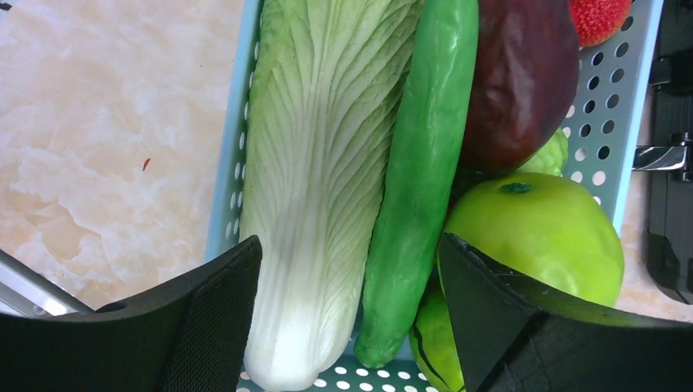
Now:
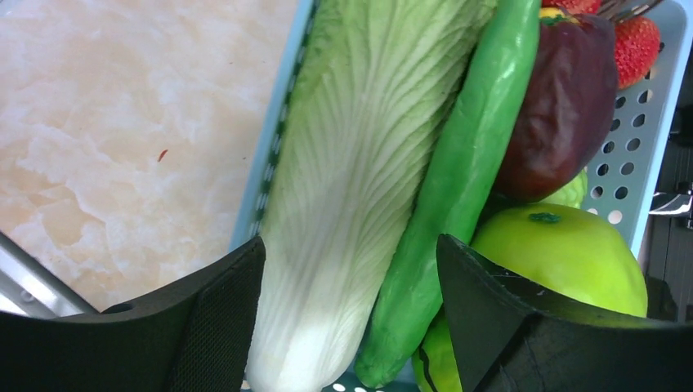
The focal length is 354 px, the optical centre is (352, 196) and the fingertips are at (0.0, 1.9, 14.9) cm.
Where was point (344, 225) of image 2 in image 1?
[311, 216]
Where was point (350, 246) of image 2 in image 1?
[321, 236]
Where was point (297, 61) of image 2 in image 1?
[252, 58]
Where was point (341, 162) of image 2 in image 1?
[299, 156]
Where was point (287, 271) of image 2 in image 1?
[265, 266]
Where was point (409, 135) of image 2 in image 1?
[364, 121]
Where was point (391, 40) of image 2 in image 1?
[331, 27]
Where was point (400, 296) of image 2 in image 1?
[382, 279]
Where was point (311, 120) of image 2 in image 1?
[268, 116]
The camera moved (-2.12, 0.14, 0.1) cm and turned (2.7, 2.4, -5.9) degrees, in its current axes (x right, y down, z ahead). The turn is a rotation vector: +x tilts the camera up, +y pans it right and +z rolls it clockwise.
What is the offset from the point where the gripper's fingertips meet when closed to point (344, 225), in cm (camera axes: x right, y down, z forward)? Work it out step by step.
In image 1: (311, 216)
Lens distortion: small
Corrected for the turn = (311, 216) rotated by (-2.7, -2.4, 5.9) degrees = (293, 228)
Shift in x = 293 - 344 = -51 px
Pixels from centre = 293 - 352 = -59 px
Depth = (focal length * move right - pixels from centre * move ahead) / shift = (354 * (-2.12) - (-59) * 0.1) / (-51) = (-750.48 - (-5.9)) / (-51) = -744.58 / (-51) = 14.6 cm
Right of the camera = (x - centre x) * depth / focal length = (344 - 352) * 14.6 / 354 = -0.3 cm
Down from the camera = (y - centre y) * depth / focal length = (225 - 196) * 14.6 / 354 = 1.2 cm
From the fingertips = (right, down, depth) - fingertips = (-0.3, 1.2, 14.6) - (0.0, 1.9, 14.9) = (-0.3, -0.7, -0.3) cm
If I closed now, would that point be between the fingertips? yes
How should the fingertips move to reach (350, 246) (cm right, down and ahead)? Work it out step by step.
In image 1: (321, 236)
Lens distortion: small
Corrected for the turn = (321, 236) rotated by (-2.7, -2.4, 5.9) degrees = (301, 249)
Shift in x = 301 - 350 = -49 px
Pixels from centre = 301 - 352 = -51 px
Depth = (focal length * move right - pixels from centre * move ahead) / shift = (354 * (-2.12) - (-51) * 0.1) / (-49) = (-750.48 - (-5.1)) / (-49) = -745.38 / (-49) = 15.2 cm
Right of the camera = (x - centre x) * depth / focal length = (350 - 352) * 15.2 / 354 = -0.1 cm
Down from the camera = (y - centre y) * depth / focal length = (246 - 196) * 15.2 / 354 = 2.1 cm
From the fingertips = (right, down, depth) - fingertips = (-0.1, 2.1, 15.2) - (0.0, 1.9, 14.9) = (-0.1, 0.2, 0.3) cm
If I closed now, would that point be between the fingertips? yes
